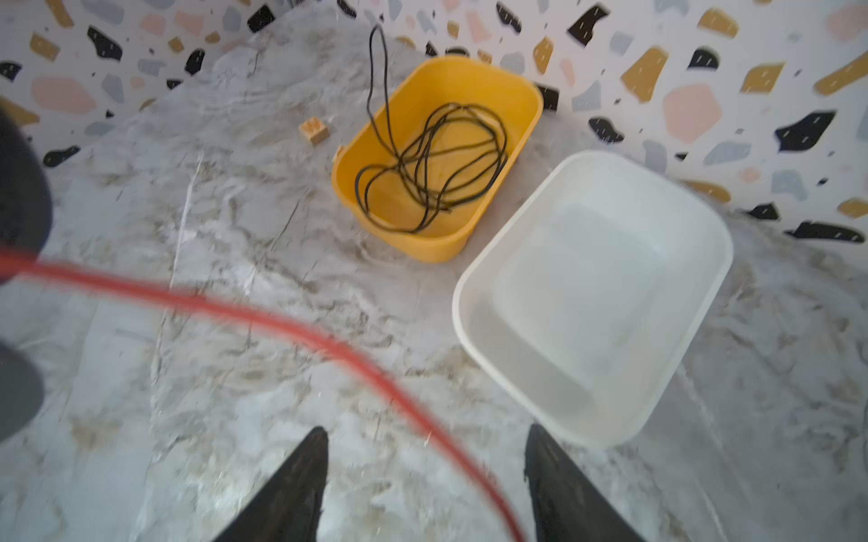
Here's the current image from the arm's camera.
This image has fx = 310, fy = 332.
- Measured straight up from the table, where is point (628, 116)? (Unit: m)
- about 0.025 m
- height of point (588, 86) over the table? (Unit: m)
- about 0.039 m
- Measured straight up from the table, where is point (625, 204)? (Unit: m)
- about 0.030 m
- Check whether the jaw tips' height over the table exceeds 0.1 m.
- yep
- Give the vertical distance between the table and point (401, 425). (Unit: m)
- about 0.000 m
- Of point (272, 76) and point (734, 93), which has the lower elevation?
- point (272, 76)
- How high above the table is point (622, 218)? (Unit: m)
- about 0.016 m
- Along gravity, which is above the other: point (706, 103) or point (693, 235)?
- point (706, 103)
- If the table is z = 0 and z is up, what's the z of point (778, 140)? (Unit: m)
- about 0.063 m
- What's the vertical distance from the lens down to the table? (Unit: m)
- about 0.308 m
